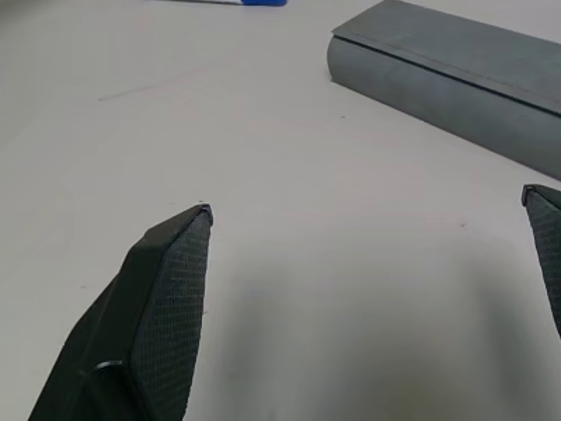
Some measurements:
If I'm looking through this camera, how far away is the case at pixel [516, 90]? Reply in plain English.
Along the camera's viewing axis, the case at pixel [516, 90] is 0.209 meters out.
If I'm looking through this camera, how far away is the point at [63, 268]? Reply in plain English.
Along the camera's viewing axis, the point at [63, 268] is 0.230 meters out.
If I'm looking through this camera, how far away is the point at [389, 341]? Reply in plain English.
Along the camera's viewing axis, the point at [389, 341] is 0.174 meters out.
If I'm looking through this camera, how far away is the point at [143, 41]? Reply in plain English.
Along the camera's viewing axis, the point at [143, 41] is 0.378 meters out.
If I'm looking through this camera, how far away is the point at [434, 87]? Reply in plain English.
Along the camera's viewing axis, the point at [434, 87] is 0.234 meters out.
